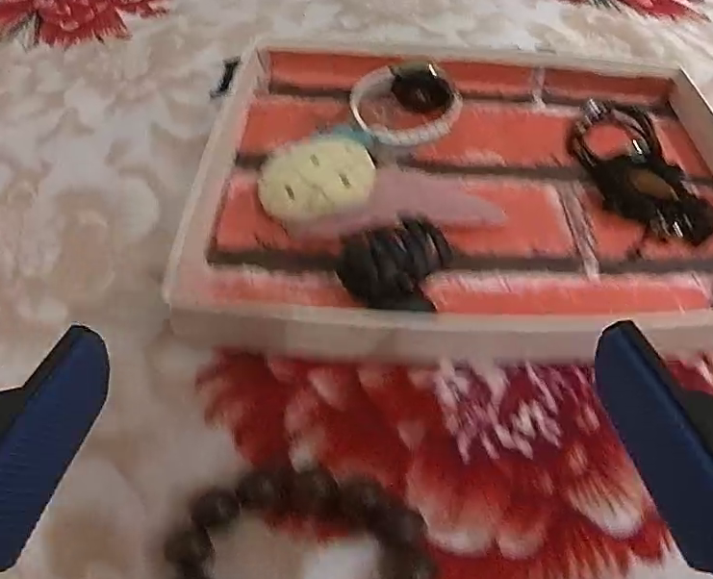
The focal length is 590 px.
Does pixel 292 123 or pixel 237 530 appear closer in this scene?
pixel 237 530

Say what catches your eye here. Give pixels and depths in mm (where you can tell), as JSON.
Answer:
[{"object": "brown wooden bead bracelet", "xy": [296, 567]}, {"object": "black cord bracelet", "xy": [638, 178]}, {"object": "white bangle", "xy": [407, 111]}, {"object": "shallow tray", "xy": [489, 334], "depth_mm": 249}, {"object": "pineapple charm", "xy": [316, 178], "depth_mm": 287}]

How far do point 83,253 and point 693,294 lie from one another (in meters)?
0.34

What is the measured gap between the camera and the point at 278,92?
1.322 ft

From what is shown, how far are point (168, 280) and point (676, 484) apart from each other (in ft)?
0.71

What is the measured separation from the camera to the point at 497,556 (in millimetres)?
215

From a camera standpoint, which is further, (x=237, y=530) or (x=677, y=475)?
(x=237, y=530)

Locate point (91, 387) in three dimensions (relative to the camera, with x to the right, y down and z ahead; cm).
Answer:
(-5.1, 2.1, 10.7)

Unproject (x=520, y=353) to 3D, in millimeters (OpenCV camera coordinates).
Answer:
(73, 31, 263)

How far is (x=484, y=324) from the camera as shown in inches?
9.68

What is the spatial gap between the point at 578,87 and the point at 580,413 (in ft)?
0.88

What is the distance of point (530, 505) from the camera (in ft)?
0.75

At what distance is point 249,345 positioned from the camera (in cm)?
26.7

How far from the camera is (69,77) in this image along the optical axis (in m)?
0.42

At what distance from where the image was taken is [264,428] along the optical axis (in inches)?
9.83

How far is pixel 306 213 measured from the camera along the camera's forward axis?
292 mm

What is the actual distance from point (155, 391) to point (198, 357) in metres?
0.03

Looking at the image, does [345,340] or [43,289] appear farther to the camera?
[43,289]
